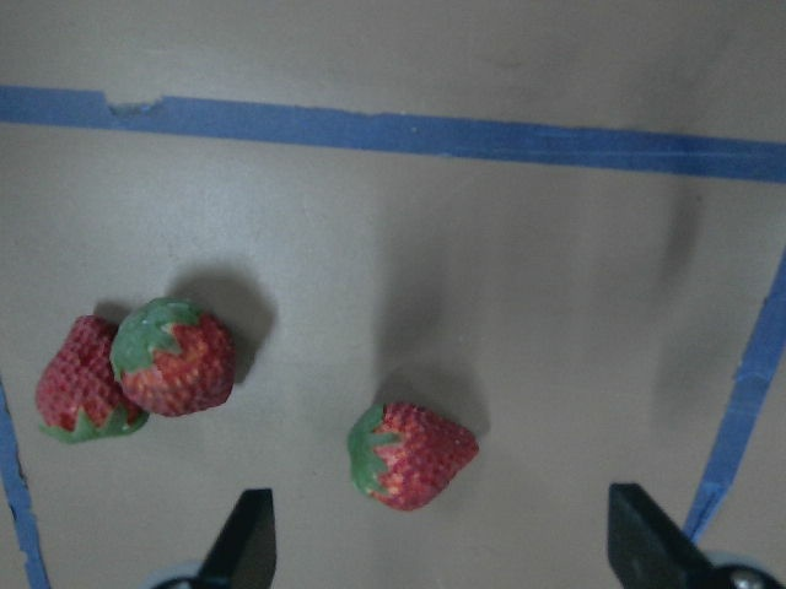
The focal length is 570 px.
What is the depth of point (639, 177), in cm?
14.7
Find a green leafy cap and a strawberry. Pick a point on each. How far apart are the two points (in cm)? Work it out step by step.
Green leafy cap: pixel (145, 330), depth ≈ 15.1 cm
Strawberry: pixel (408, 450), depth ≈ 15.9 cm
Offset in the image plane ≈ 7.8 cm
Depth offset = 15.9 - 15.1 = 0.8 cm
Total distance = √(offset in the image plane² + depth offset²) = √(7.8² + 0.8²) = 7.8 cm
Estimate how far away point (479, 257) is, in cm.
15.9
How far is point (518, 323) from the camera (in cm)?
16.6
